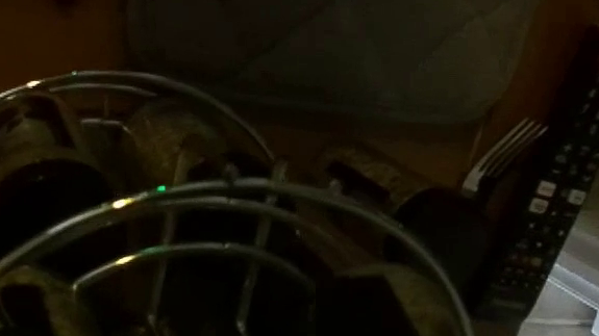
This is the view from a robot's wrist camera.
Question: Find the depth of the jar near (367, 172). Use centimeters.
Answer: 35.5 centimeters

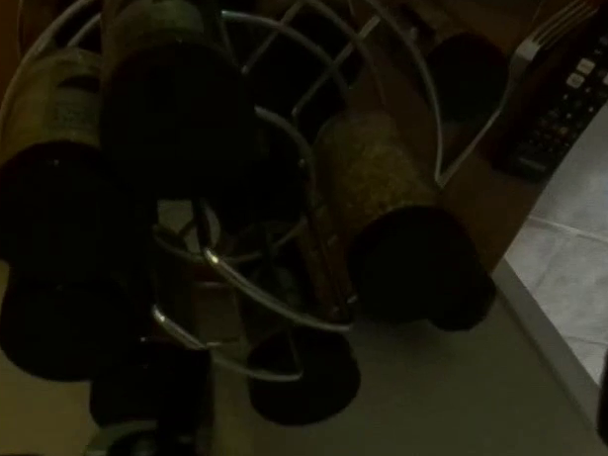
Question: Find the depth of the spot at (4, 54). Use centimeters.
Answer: 40.8 centimeters

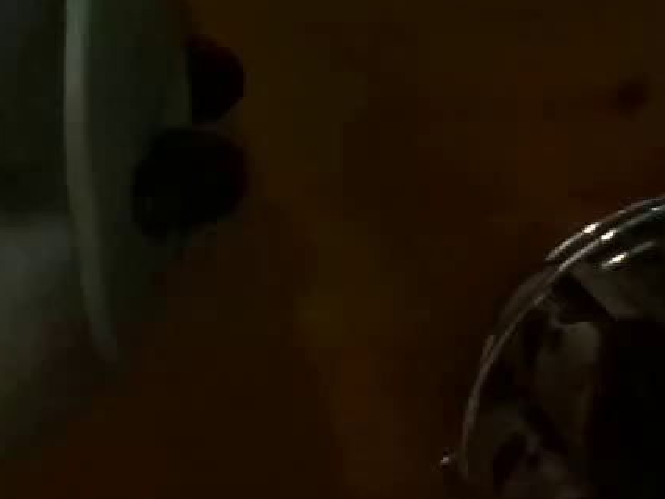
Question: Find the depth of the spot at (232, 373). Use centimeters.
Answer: 41.9 centimeters

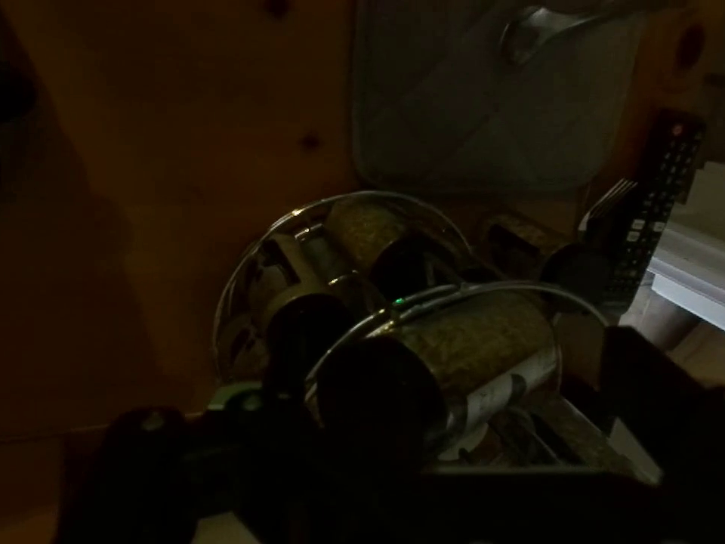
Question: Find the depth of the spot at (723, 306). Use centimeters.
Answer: 141.7 centimeters

